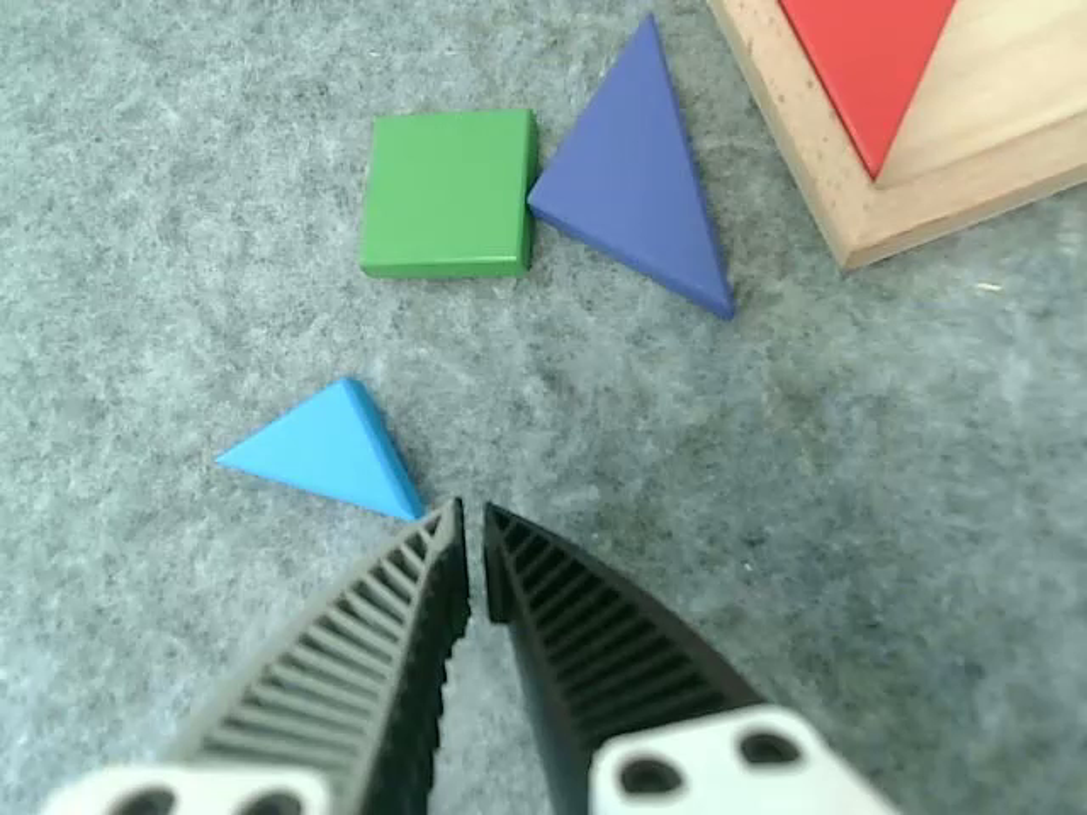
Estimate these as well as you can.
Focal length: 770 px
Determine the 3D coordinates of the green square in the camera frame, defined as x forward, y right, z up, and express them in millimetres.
161, -17, 43
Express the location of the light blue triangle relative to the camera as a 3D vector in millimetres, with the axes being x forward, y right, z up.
150, -39, -10
